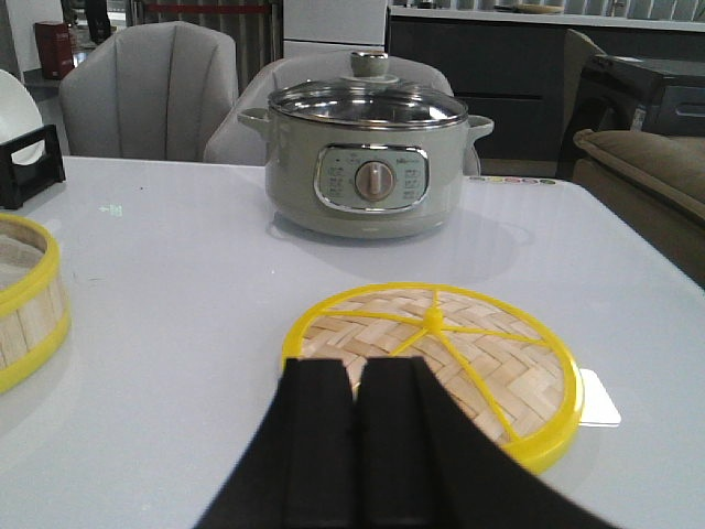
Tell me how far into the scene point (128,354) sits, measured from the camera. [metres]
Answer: Close to 0.421 metres.
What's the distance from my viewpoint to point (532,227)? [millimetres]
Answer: Maybe 703 millimetres.
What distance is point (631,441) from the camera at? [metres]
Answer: 0.363 metres or so.
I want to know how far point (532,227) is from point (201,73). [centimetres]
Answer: They're about 102.3 centimetres apart.
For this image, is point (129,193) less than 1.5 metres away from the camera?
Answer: Yes.
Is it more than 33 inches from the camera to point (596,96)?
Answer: Yes.
